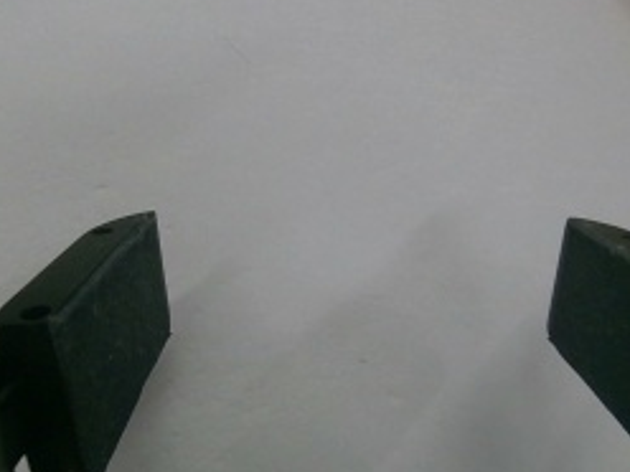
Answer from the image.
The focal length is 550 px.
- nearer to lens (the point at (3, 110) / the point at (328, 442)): the point at (328, 442)
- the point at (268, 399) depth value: 10.8cm
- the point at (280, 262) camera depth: 12.3cm
